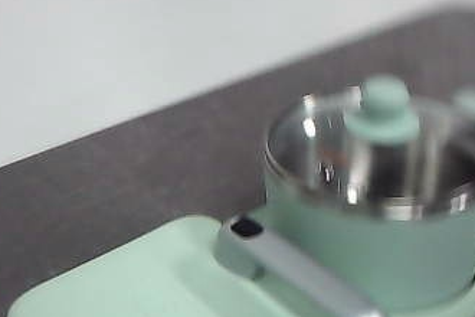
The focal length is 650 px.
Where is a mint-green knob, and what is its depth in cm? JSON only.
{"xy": [386, 118], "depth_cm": 43.2}
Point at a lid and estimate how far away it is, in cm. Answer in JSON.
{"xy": [379, 150], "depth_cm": 43.9}
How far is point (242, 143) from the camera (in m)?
0.752
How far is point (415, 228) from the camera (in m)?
0.390
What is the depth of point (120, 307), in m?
0.419
